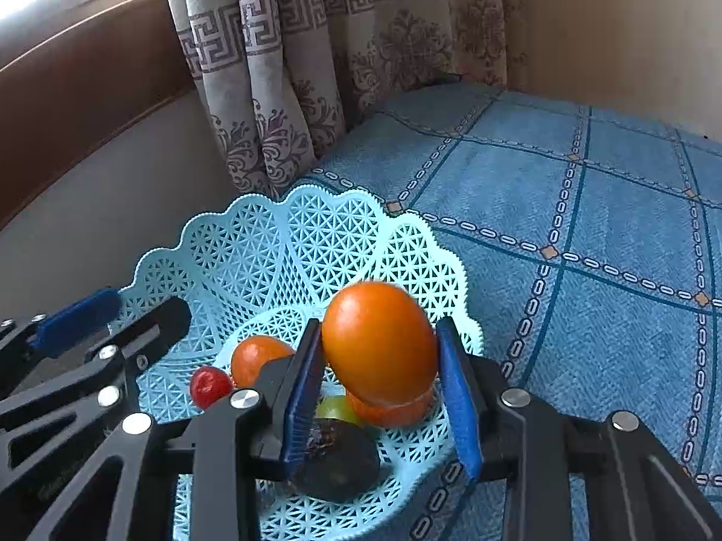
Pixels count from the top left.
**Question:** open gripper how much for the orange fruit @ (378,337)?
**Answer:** 1.3 inches

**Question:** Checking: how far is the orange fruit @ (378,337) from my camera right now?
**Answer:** 3.9 inches

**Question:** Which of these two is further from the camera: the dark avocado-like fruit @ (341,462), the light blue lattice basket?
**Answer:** the light blue lattice basket

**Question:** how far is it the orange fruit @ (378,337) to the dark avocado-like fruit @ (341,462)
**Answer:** 2.6 inches

